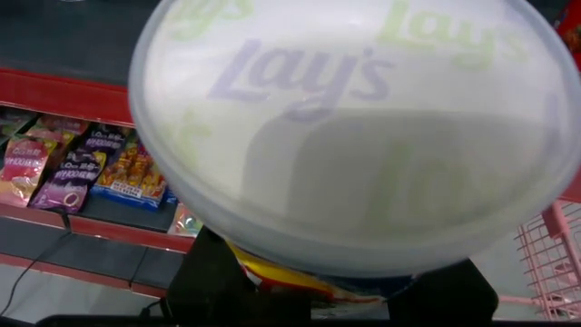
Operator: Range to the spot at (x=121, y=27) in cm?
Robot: 34.7 cm
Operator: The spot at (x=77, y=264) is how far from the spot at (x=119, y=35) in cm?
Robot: 93.3 cm
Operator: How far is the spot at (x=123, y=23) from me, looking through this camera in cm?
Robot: 35.5 cm
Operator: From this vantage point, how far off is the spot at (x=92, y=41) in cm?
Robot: 32.8 cm
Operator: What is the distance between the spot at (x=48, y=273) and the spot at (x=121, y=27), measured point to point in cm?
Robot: 104.7 cm
